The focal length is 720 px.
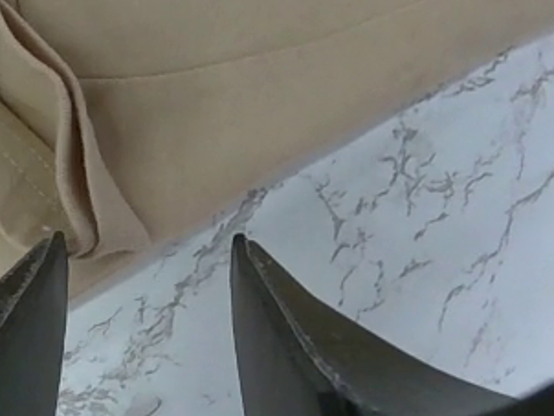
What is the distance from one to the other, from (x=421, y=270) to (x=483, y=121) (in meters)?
0.049

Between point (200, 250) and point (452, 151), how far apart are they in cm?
8.2

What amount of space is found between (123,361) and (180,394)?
0.065 feet

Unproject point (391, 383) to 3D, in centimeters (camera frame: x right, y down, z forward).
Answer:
(1.3, 2.0, 8.5)

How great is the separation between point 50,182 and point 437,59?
0.106 metres

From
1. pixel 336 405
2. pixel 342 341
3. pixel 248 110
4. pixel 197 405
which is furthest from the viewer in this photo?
pixel 197 405

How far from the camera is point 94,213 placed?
0.150 metres

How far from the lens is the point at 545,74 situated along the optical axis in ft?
0.760

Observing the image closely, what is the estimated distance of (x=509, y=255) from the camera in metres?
0.235

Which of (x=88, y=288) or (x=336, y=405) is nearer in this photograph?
(x=336, y=405)

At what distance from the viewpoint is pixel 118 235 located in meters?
0.158

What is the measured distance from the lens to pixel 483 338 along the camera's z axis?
0.236 m

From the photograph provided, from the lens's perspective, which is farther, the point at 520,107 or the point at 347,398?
the point at 520,107

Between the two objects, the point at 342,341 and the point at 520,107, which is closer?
the point at 342,341

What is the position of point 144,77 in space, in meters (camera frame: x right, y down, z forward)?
(-0.033, -0.033, 0.176)

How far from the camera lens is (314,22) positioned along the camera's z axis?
0.621ft

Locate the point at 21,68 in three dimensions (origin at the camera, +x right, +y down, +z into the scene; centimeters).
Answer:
(-5.7, -3.1, 15.2)

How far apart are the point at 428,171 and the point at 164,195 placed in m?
0.087

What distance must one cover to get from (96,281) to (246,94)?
0.207 feet

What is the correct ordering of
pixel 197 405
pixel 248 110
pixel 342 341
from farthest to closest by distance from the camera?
pixel 197 405
pixel 248 110
pixel 342 341

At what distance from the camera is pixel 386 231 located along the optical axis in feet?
0.731

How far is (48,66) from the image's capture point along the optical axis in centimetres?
15.1

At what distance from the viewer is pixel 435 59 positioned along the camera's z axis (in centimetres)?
19.5
